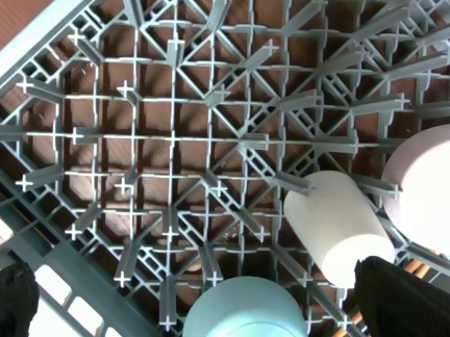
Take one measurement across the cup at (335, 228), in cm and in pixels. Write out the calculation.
Actual size ≈ 6.8 cm
Edges: (306, 248), (372, 204)
Size in pixels = √((372 − 306)² + (248 − 204)²) = 79 px
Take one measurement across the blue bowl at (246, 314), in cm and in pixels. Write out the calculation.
Actual size ≈ 10.0 cm
Edges: (190, 310), (300, 310)
Size in pixels = 300 − 190 = 110 px
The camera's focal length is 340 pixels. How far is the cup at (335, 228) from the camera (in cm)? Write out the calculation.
Depth = focal length × actual size ÷ size in pixels = 340 × 6.8 ÷ 79 = 29.3 cm
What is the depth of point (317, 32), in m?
0.34
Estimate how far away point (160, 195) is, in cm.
35.1
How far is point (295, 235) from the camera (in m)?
0.36
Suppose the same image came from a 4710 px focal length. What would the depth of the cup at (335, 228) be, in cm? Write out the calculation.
Depth = focal length × actual size ÷ size in pixels = 4710 × 6.8 ÷ 79 = 405.4 cm
